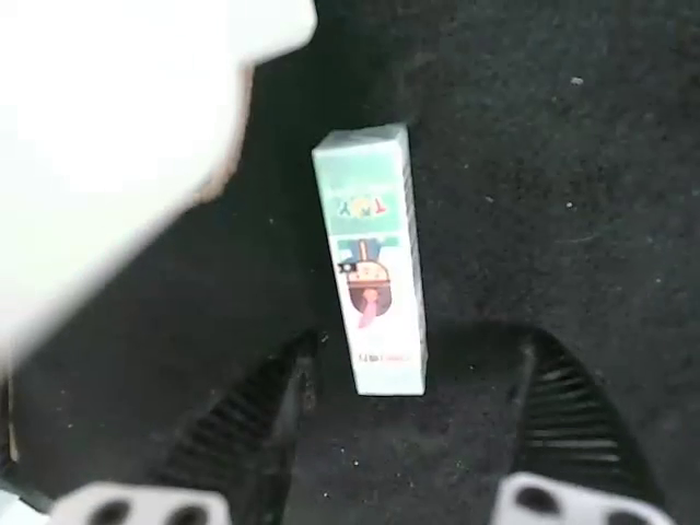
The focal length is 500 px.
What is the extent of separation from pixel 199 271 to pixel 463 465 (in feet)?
0.32

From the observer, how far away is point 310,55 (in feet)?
0.32

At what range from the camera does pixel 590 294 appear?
12.0cm

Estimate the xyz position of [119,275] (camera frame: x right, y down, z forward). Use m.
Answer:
(-0.058, 0.004, 0.129)

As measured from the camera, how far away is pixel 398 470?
0.518 feet

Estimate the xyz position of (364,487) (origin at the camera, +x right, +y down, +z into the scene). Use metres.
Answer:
(0.007, 0.075, 0.164)

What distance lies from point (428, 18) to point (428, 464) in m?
0.13

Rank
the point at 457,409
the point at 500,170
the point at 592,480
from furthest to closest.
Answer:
the point at 457,409 > the point at 500,170 > the point at 592,480

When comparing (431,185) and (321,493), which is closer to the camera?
(431,185)

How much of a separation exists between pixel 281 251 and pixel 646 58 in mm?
86

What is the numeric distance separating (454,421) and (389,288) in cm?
5.9

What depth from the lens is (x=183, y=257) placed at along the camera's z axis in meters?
0.12

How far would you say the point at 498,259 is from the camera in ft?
0.39

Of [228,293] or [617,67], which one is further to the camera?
[228,293]

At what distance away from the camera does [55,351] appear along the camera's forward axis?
0.14 metres

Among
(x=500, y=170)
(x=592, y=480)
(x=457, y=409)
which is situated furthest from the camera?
(x=457, y=409)

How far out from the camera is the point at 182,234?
0.399 ft

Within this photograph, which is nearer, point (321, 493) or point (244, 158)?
point (244, 158)

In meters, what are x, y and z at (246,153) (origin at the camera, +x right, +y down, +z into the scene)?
(-0.022, -0.023, 0.110)

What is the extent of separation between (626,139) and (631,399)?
0.07 metres

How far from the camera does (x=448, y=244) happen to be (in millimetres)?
117

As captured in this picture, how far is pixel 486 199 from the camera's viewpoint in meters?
0.11
